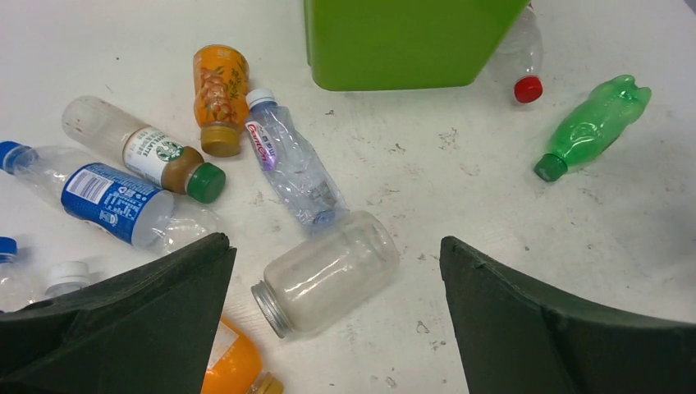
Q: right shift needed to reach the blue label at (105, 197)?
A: No
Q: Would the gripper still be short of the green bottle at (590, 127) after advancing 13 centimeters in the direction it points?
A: Yes
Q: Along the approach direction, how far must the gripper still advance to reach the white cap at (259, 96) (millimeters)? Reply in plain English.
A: Counting only the direction the gripper points, the white cap at (259, 96) is ahead of the jaw tips by 258 millimeters.
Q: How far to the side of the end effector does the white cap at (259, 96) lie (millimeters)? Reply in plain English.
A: The left/right displacement of the white cap at (259, 96) relative to the tool tip is 94 millimeters left.
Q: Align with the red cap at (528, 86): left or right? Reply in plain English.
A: To reach the red cap at (528, 86), the hand has to go right.
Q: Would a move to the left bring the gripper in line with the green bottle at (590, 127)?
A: No
